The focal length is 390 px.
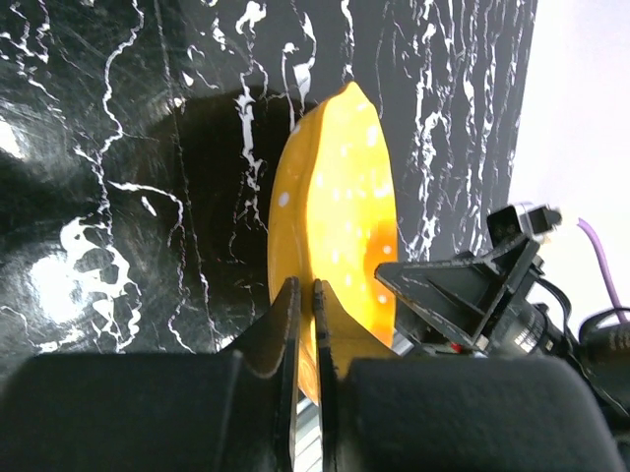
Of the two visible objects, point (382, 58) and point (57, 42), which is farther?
point (382, 58)

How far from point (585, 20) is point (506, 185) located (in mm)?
221

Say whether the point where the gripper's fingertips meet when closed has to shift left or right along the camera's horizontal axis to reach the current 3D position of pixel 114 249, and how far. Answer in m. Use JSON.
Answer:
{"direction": "left", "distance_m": 0.095}

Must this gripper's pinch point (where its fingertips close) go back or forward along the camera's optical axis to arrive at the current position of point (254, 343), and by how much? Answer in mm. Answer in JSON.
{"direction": "back", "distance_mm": 66}

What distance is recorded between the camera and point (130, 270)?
192 millimetres

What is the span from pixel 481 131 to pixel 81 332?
0.45 metres

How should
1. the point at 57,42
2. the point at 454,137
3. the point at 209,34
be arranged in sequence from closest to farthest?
the point at 57,42 → the point at 209,34 → the point at 454,137

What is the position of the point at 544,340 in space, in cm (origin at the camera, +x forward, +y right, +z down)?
(29.2, 17.6, 7.8)

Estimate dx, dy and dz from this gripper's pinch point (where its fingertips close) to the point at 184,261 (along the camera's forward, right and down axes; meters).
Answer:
(0.063, -0.071, -0.007)

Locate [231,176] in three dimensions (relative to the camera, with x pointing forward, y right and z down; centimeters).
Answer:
(22.1, -4.9, -3.6)

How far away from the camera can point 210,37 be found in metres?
0.19

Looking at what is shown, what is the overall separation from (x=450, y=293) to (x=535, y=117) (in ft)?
1.33

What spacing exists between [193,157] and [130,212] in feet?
0.14

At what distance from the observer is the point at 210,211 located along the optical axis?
0.712ft

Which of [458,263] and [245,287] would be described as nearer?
[245,287]

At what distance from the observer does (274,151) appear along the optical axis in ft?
0.79

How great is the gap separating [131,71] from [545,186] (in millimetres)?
577

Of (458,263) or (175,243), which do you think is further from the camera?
(458,263)

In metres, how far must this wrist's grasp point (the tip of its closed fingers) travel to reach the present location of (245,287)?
0.11

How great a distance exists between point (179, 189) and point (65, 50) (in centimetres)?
7.5

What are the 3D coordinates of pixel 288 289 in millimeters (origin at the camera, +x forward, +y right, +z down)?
(127, -9, 16)

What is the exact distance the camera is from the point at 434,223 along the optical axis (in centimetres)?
42.6

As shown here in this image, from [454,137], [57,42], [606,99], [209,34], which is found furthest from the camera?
[606,99]

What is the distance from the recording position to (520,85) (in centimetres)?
51.4

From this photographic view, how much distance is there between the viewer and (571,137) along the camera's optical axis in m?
0.52

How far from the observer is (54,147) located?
0.511ft

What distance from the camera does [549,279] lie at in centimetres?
61.1
